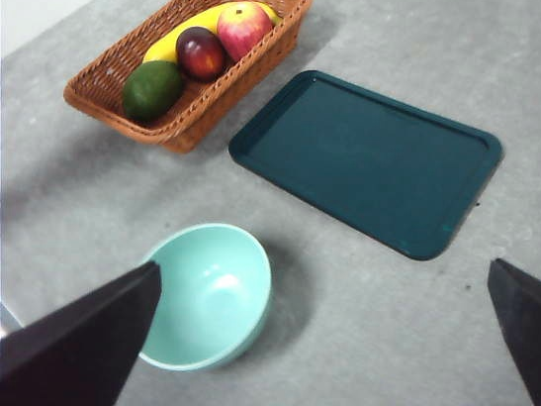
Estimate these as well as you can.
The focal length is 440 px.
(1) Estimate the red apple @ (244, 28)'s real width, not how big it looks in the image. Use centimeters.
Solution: 6.5
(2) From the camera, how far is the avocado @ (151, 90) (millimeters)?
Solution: 516
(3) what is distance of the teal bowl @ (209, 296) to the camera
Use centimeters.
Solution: 40.1
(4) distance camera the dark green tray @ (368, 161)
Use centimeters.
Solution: 47.1
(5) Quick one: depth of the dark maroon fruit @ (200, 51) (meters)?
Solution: 0.533
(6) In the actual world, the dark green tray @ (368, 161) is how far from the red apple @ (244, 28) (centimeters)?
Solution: 21.7
